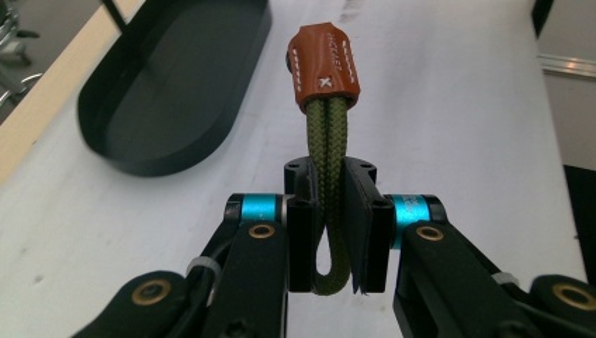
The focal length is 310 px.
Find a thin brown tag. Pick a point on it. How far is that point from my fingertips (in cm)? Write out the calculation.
Where the fingertips would meet: at (324, 189), depth ≈ 11.4 cm
Thin brown tag: at (319, 52), depth ≈ 10.0 cm
Forward = object depth − fingertip depth = 10.0 − 11.4 = -1.4 cm
Right of the fingertips ≈ -0.3 cm
Down from the fingertips ≈ -4.5 cm
Distance = √(forward² + right² + down²) = √((-1.4)² + (-0.3)² + (-4.5)²) = 4.7 cm
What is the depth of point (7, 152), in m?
0.33
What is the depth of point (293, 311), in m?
0.22
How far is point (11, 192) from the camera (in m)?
0.29
